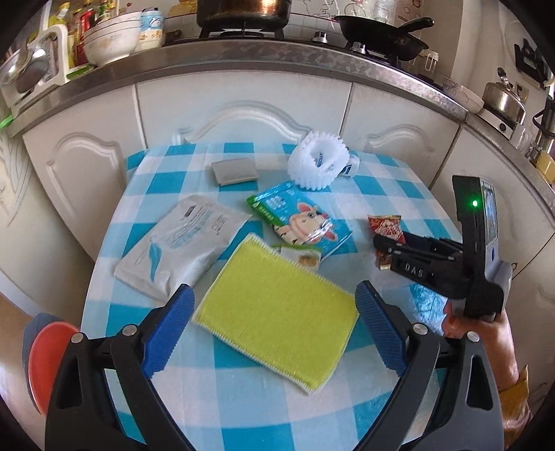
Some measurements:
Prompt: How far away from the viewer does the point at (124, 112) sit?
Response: 28.8 centimetres

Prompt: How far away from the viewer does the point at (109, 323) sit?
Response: 14.6 centimetres

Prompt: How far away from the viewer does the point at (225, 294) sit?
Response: 16.4 centimetres

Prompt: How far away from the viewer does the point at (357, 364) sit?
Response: 15.6 centimetres

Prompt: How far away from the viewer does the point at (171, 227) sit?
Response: 22.3 centimetres

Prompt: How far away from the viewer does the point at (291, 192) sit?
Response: 28.1 centimetres

